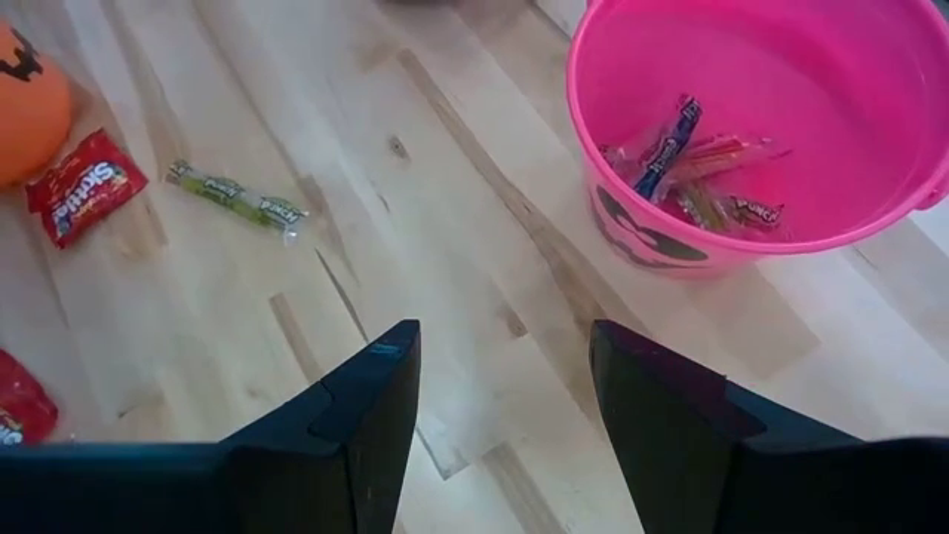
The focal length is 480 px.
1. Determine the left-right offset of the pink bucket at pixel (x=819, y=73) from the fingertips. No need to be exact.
0.16m right
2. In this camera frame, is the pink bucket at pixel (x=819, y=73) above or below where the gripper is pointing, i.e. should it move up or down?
Up
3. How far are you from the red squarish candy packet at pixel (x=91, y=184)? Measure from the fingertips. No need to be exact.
0.38m
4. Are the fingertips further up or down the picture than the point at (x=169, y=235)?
Down
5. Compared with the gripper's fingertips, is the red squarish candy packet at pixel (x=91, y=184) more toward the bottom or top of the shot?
Top
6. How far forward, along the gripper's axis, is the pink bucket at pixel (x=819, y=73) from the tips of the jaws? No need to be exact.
0.16m
